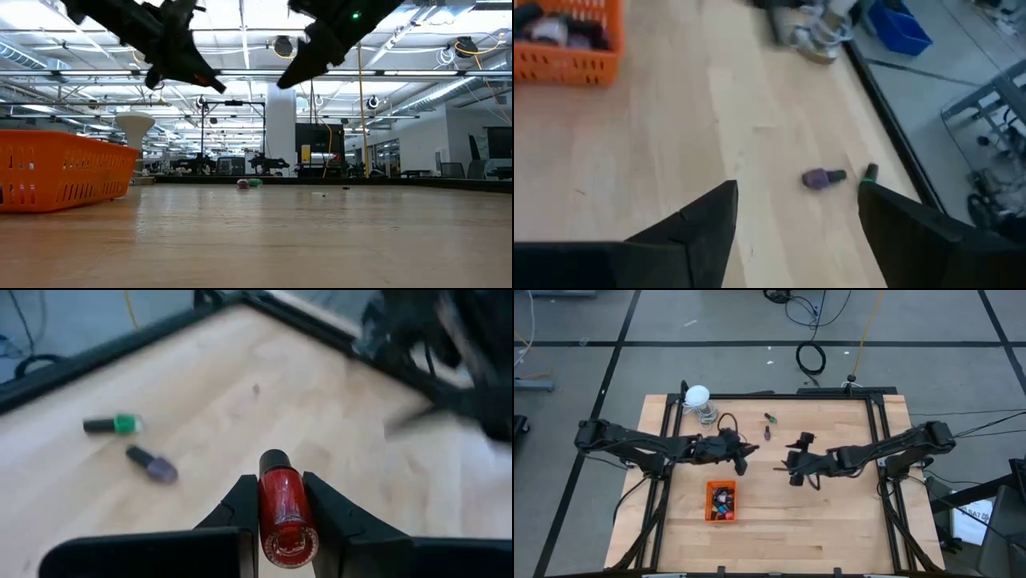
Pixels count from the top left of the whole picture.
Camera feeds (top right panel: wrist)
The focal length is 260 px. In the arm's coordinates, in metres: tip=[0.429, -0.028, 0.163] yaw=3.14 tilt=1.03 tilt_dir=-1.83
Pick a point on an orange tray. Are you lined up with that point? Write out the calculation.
Orange tray: pixel (566, 55)
Going straight down, the gripper lands at: (713, 261)
Error right in the picture ≈ -0.161 m
Error up in the picture ≈ 0.145 m
Picture right, in the arm's axes = (cos(yaw), sin(yaw)) = (cos(3.14), sin(3.14)) = (-1.000, 0.002)
Picture up, in the arm's axes = (-sin(yaw), cos(yaw)) = (-0.002, -1.000)
Move = error right × picture right + error up × picture up = -0.161 × (-1.000, 0.002) + 0.145 × (-0.002, -1.000) = (0.161, -0.145) m
New position = tip + move = (0.429, -0.028) + (0.161, -0.145) = (0.590, -0.173) m
Distance to move = √(0.161² + (-0.145)²) = 0.217 m
Lined up (within 0.02 m)? 0.217 ≥ 0.02, so no
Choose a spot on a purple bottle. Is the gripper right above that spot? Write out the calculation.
Purple bottle: pixel (822, 177)
Going straight down, the gripper lands at: (713, 261)
Error right in the picture ≈ 0.117 m
Error up in the picture ≈ 0.101 m
Picture right, in the arm's axes = (cos(yaw), sin(yaw)) = (cos(3.14), sin(3.14)) = (-1.000, 0.002)
Picture up, in the arm's axes = (-sin(yaw), cos(yaw)) = (-0.002, -1.000)
Move = error right × picture right + error up × picture up = 0.117 × (-1.000, 0.002) + 0.101 × (-0.002, -1.000) = (-0.117, -0.101) m
New position = tip + move = (0.429, -0.028) + (-0.117, -0.101) = (0.312, -0.129) m
Distance to move = √((-0.117)² + (-0.101)²) = 0.155 m
Lined up (within 0.02 m)? 0.155 ≥ 0.02, so no
